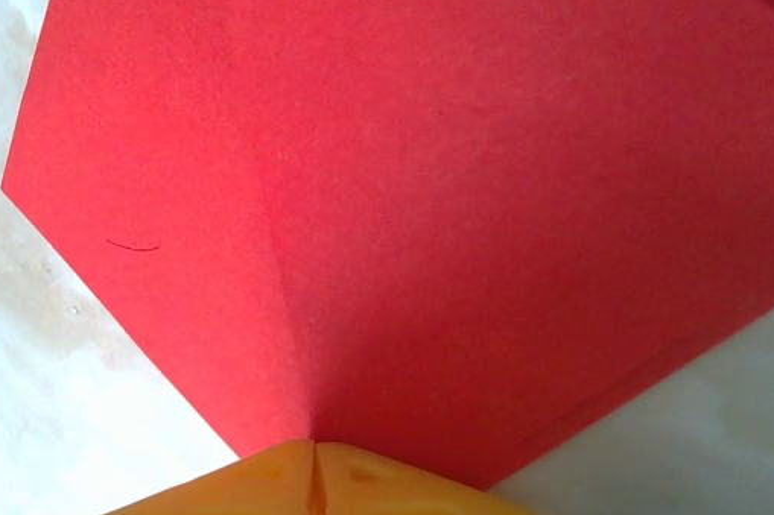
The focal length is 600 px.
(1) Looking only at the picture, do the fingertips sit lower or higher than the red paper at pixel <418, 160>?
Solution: In the picture, the fingertips appear lower than the red paper at pixel <418, 160>.
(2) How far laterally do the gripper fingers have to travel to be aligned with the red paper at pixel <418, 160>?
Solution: It comes to 10 mm to the right.
